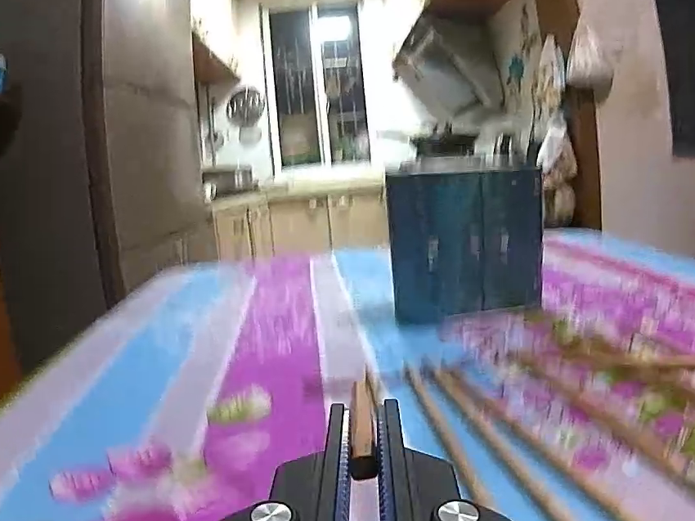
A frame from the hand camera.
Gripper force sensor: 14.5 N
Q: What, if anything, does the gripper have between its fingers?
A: It has a thin brown wooden stick, like a chopstick, between its fingers.
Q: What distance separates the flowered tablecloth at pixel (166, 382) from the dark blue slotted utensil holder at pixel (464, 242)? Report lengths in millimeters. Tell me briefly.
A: Around 273 millimeters, point to point.
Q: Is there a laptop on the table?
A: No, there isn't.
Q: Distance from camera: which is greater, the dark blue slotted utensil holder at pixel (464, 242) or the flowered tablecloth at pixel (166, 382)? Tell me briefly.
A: Farther: the dark blue slotted utensil holder
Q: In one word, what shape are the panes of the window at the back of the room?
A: Rectangular
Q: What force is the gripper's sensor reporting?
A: 14.5 N
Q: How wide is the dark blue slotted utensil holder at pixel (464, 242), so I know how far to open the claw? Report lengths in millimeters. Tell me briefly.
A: Looks like 142 millimeters.
